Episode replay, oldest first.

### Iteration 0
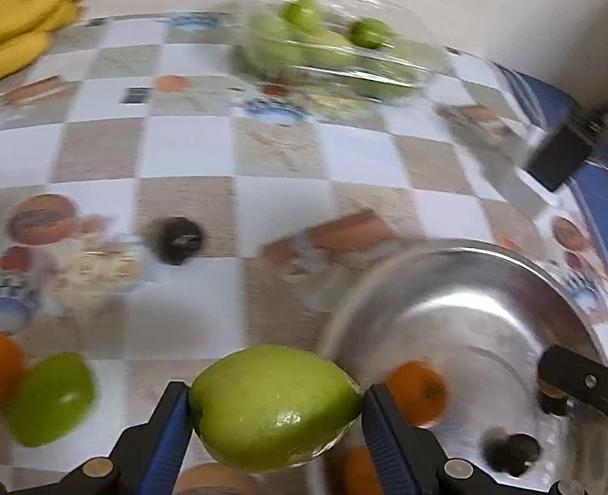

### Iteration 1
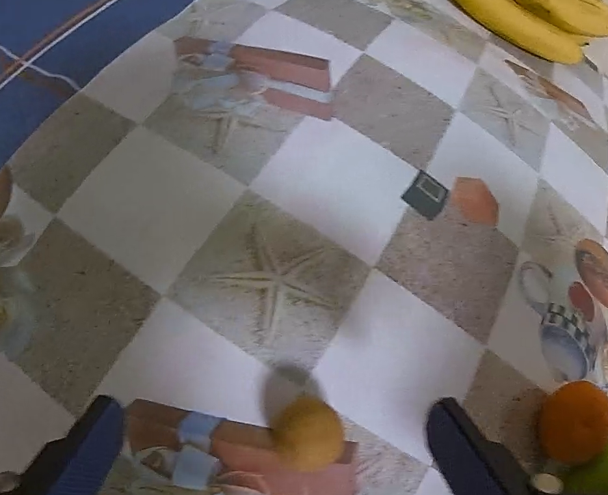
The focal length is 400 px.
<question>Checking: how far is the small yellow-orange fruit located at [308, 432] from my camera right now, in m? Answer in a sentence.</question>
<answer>The photo places the small yellow-orange fruit located at [308, 432] at a depth of 0.124 m.</answer>
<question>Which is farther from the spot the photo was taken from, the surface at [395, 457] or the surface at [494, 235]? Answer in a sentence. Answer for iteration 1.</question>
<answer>Between the surface at [494, 235] and the surface at [395, 457], the one that lies farther from the camera is the surface at [494, 235].</answer>
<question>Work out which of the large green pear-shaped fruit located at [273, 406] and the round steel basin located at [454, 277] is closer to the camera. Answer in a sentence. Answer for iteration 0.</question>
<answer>Checking the large green pear-shaped fruit located at [273, 406] against the round steel basin located at [454, 277], the one with less depth is the large green pear-shaped fruit.</answer>
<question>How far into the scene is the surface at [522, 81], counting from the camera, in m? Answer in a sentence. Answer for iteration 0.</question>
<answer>By my estimate, the surface at [522, 81] is 0.454 m from the camera.</answer>
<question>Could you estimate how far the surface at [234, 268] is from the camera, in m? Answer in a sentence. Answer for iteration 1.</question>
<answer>The depth at the surface at [234, 268] is 0.162 m.</answer>
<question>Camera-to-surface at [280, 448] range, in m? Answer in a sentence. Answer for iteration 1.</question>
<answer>Along the camera's viewing axis, the surface at [280, 448] is 0.125 m out.</answer>
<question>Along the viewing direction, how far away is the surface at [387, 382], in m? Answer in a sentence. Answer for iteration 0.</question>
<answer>The distance between the lens and the surface at [387, 382] is 0.198 m.</answer>
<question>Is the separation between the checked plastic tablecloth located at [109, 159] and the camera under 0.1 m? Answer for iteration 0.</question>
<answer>No</answer>
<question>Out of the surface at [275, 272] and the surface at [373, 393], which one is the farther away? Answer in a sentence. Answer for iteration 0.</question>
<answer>Of the two, the surface at [275, 272] and the surface at [373, 393], the farther is the surface at [275, 272].</answer>
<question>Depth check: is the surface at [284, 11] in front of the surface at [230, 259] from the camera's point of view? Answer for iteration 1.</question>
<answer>No</answer>
